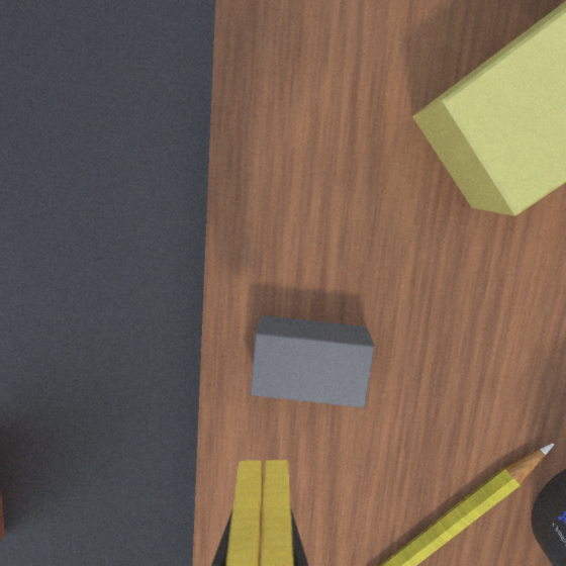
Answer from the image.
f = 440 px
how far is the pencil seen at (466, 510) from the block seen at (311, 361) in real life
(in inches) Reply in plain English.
Between the block seen at (311, 361) and the pencil seen at (466, 510), the distance is 4.5 inches.
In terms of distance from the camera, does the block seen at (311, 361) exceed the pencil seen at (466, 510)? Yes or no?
no
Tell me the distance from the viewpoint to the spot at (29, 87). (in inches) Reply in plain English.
Seen from the camera, the spot at (29, 87) lies at a depth of 40.7 inches.
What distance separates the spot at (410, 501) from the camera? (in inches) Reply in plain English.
The depth of the spot at (410, 501) is 8.7 inches.
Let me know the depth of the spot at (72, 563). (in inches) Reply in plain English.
The spot at (72, 563) is at a depth of 53.7 inches.
